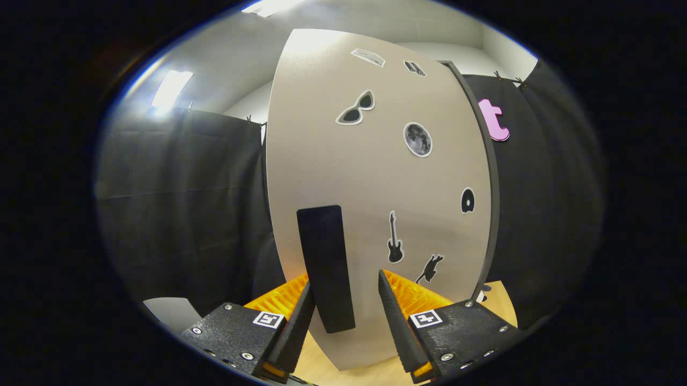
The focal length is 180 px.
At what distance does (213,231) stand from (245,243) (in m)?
0.240

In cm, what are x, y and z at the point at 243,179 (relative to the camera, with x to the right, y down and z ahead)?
(-69.4, -15.7, 100.9)

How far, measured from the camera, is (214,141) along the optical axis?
76.8 cm

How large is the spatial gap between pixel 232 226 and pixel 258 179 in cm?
45.3

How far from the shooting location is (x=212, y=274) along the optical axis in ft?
2.046

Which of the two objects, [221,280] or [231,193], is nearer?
[221,280]

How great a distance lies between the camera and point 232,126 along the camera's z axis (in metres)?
0.899

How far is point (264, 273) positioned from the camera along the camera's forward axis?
955mm

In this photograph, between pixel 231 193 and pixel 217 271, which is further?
pixel 231 193

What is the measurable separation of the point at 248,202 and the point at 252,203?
37mm

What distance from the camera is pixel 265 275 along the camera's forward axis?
37.49 inches

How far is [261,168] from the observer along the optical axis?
1163 mm

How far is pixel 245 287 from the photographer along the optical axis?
79.7 centimetres

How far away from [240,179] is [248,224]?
1.104ft

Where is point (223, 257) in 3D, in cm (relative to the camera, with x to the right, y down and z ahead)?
(-68.2, 35.6, 72.9)

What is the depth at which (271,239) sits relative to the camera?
111.3cm

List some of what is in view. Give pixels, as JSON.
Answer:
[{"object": "cabinet door", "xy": [375, 177]}, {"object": "upright black handle", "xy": [327, 268]}]
